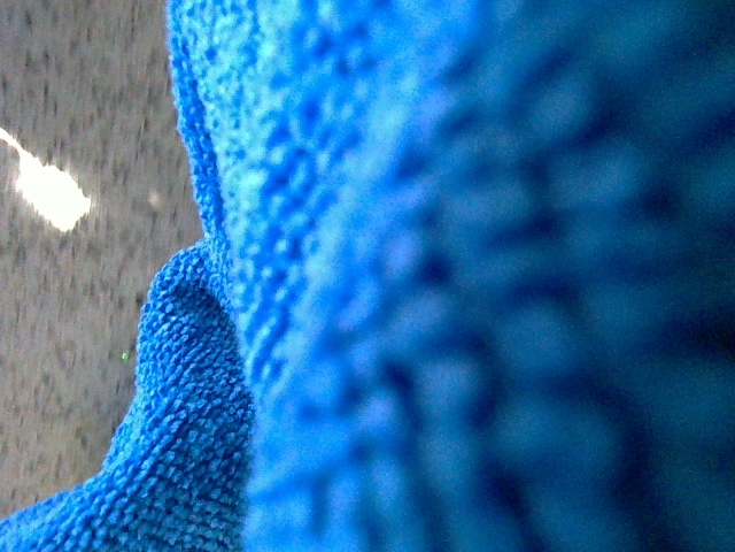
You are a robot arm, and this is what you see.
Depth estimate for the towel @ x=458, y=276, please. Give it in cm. 4.8 cm
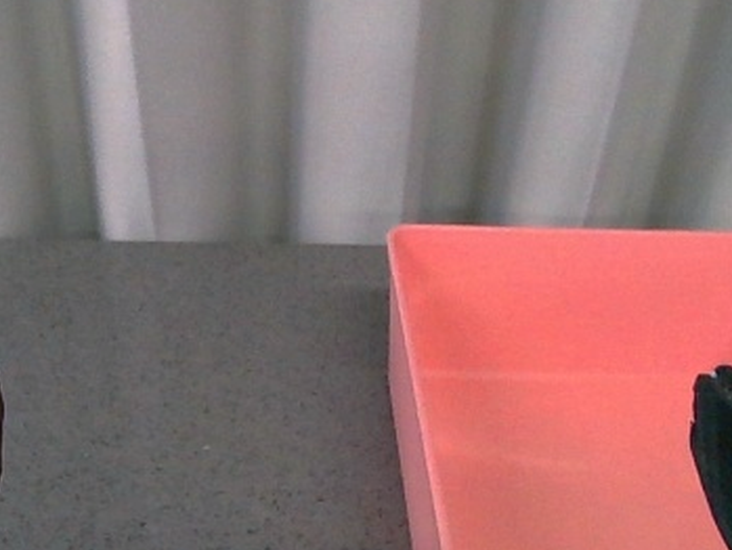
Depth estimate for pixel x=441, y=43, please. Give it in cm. 59.5 cm
